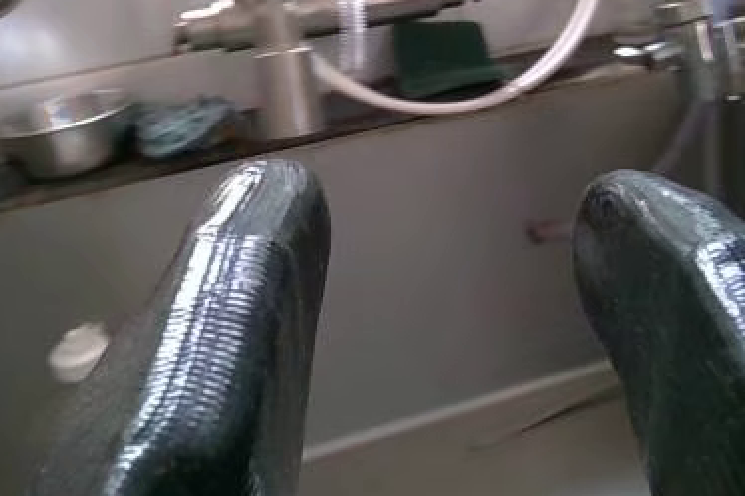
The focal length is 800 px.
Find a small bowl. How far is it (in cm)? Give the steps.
Pixel: (72, 134)
Edge pixels: (2, 149), (132, 123)
Size in pixels = √((132 - 2)² + (149 - 123)²) = 133 px
True size ≈ 7.2 cm
Distance = focal length · true size / size in pixels = 800 · 7.2 / 133 = 43.3 cm
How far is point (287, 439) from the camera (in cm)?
7.3
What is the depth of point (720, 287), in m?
0.07
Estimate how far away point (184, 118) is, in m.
0.47
